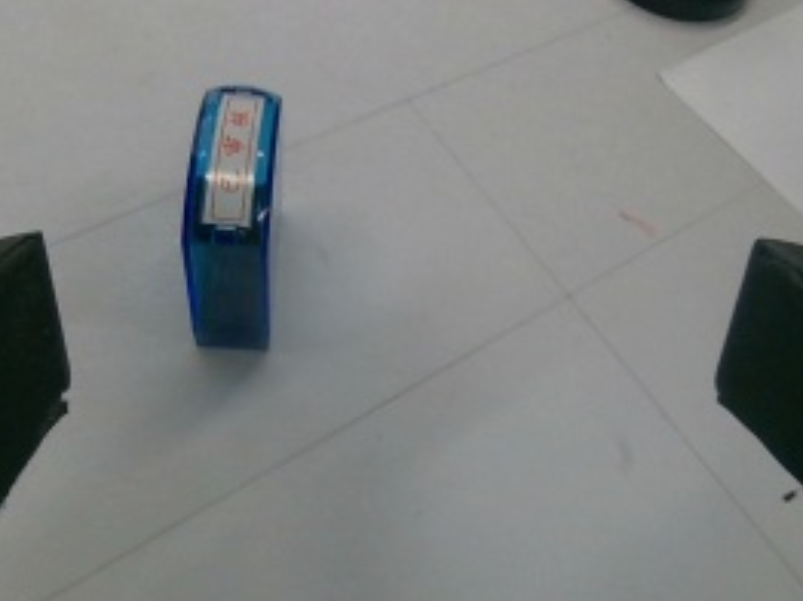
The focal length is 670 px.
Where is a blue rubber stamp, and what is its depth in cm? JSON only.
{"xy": [225, 240], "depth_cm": 14.4}
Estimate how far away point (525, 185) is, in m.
0.227
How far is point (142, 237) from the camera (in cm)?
20.3
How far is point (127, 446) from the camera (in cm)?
17.3
